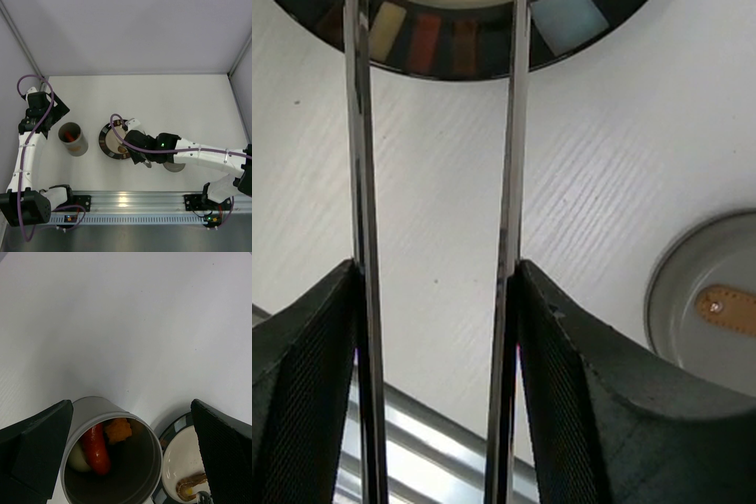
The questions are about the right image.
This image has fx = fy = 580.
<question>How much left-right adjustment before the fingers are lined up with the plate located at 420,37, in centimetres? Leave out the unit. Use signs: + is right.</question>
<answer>-0.9</answer>
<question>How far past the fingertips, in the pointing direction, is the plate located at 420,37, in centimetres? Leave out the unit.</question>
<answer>13.8</answer>
